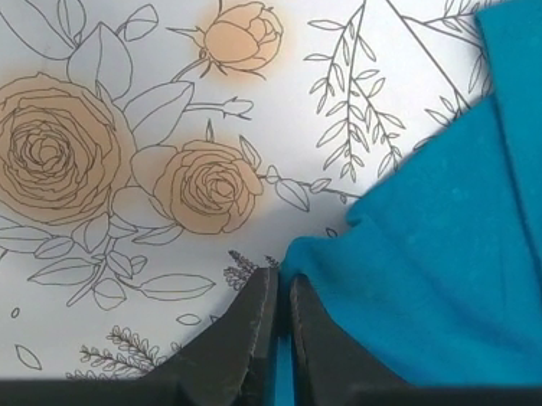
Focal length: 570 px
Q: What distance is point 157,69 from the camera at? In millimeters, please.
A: 140mm.
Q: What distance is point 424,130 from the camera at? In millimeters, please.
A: 153mm.
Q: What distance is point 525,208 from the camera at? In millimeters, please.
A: 158mm.
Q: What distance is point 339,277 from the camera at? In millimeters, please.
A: 159mm.
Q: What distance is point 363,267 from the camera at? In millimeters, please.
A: 158mm.
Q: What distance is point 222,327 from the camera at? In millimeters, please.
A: 101mm.
